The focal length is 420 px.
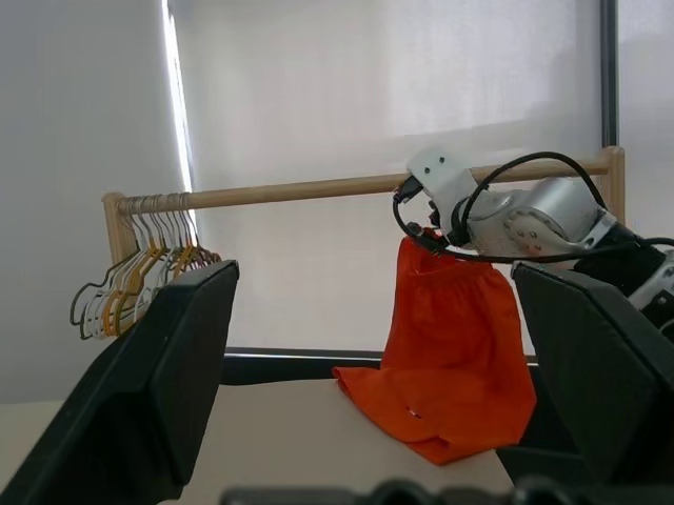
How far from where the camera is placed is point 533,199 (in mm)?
328

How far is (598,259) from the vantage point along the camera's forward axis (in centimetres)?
30.7

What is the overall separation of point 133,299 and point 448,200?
0.507 m

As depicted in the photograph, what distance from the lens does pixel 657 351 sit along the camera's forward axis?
6.4 cm

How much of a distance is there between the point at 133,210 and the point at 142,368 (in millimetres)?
761

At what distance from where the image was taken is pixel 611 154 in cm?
64.1

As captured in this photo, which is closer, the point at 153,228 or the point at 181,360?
the point at 181,360

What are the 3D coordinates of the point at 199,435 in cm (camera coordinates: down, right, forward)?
(3.5, -2.6, 7.8)

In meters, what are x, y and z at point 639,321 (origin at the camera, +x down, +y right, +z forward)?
(0.012, 0.052, 0.071)

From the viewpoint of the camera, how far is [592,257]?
30.6 cm

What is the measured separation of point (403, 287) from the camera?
740 millimetres

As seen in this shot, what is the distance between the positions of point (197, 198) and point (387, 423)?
0.492 m

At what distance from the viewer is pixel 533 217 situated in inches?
12.78

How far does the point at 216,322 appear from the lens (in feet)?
0.292

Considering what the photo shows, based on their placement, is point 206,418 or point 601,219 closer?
point 206,418

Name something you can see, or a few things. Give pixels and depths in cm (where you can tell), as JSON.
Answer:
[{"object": "shorts", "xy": [452, 358], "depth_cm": 69.5}, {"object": "bunched hangers", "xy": [138, 279]}, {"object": "wooden rail", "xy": [348, 189], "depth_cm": 74.2}]

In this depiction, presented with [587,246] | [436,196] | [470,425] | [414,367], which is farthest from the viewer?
[414,367]
